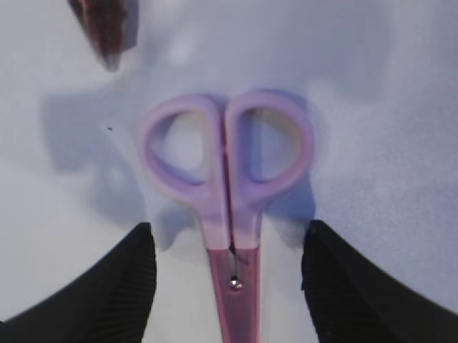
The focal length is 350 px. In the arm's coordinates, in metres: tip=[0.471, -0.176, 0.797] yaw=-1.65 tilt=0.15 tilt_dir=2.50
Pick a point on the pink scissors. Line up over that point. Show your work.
Pink scissors: pixel (227, 201)
Going straight down, the gripper lands at: (226, 231)
Error right in the image ≈ 0.000 m
Error up in the image ≈ 0.012 m
Image right, in the arm's axes = (cos(yaw), sin(yaw)) = (cos(-1.65), sin(-1.65)) = (-0.079, -0.997)
Image up, in the arm's axes = (-sin(yaw), cos(yaw)) = (0.997, -0.079)
Move = error right × image right + error up × image up = 0.000 × (-0.079, -0.997) + 0.012 × (0.997, -0.079) = (0.012, -0.001) m
Target = tip + move = (0.471, -0.176) + (0.012, -0.001) = (0.483, -0.177) m
Length of the move = √(0.012² + (-0.001)²) = 0.012 m
Lined up to begin with (within 0.02 m)? 0.012 < 0.02, so yes
